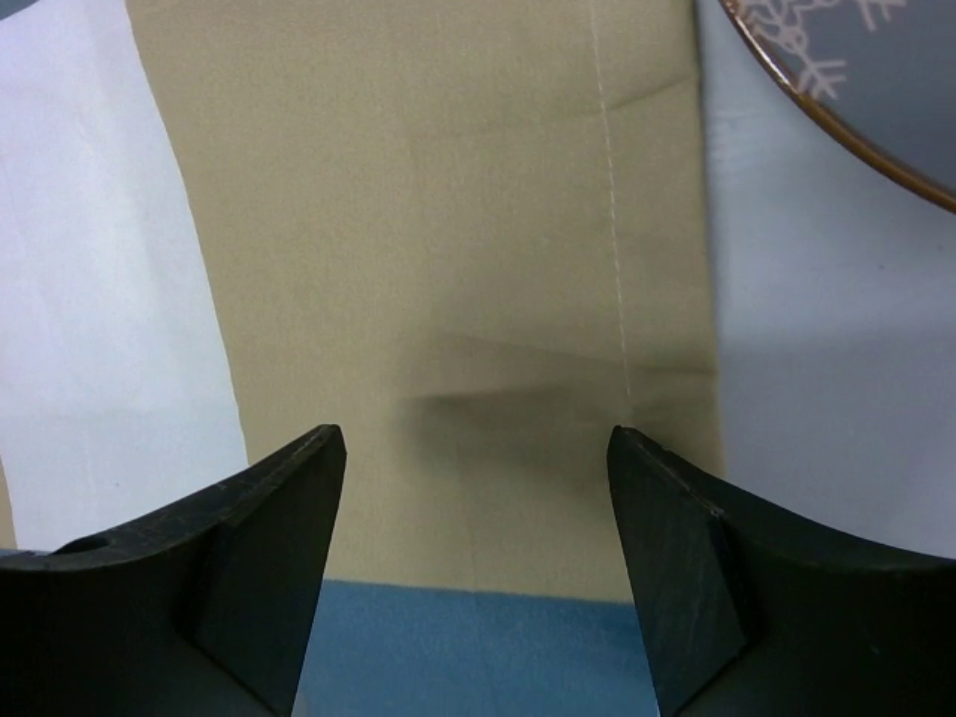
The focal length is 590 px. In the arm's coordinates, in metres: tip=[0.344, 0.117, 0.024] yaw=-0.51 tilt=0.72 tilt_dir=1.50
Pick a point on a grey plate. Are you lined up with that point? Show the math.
Grey plate: at (861, 61)
Where the gripper would land if lowered vertically: (493, 420)
Offset right in the picture ≈ 0.076 m
Offset up in the picture ≈ 0.081 m
Picture right, in the arm's axes = (cos(yaw), sin(yaw)) = (cos(-0.51), sin(-0.51)) = (0.873, -0.488)
Picture up, in the arm's axes = (-sin(yaw), cos(yaw)) = (0.488, 0.873)
Move = offset right × picture right + offset up × picture up = 0.076 × (0.873, -0.488) + 0.081 × (0.488, 0.873) = (0.106, 0.034) m
New position = tip + move = (0.344, 0.117) + (0.106, 0.034) = (0.450, 0.151) m
Distance to move = √(0.106² + 0.034²) = 0.111 m
Lined up (within 0.02 m)? 0.111 ≥ 0.02, so no
